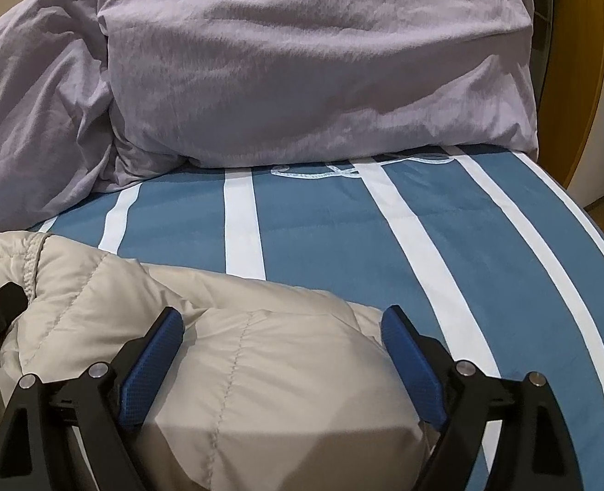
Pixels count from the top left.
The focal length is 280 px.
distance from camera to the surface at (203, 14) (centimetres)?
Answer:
17 cm
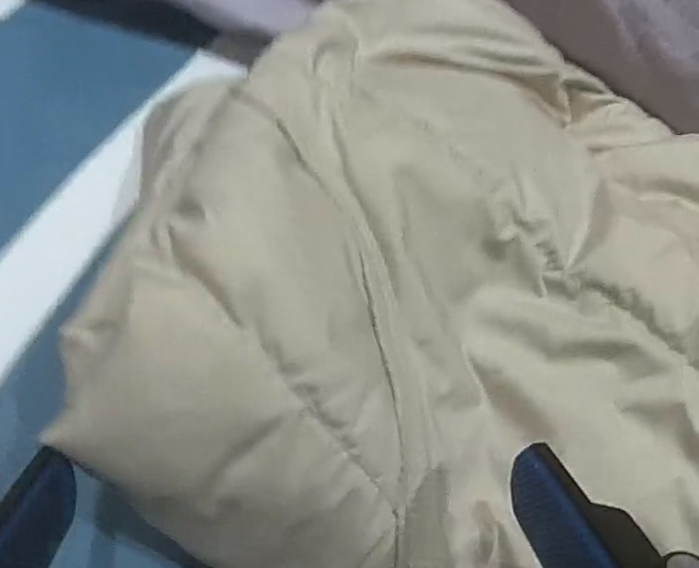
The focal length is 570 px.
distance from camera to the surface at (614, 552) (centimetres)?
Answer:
7 cm
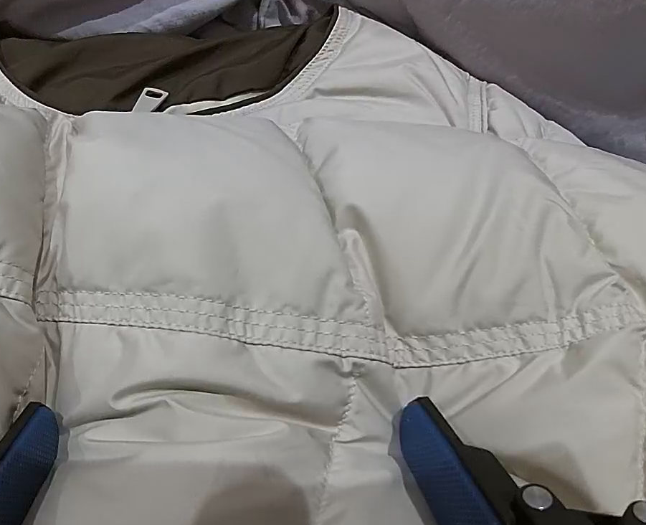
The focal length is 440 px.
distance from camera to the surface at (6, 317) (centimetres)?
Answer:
9 cm
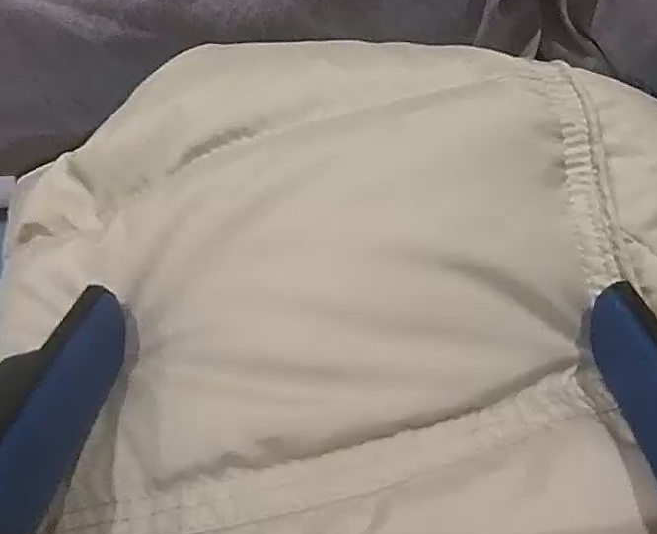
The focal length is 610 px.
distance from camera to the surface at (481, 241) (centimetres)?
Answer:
11 cm
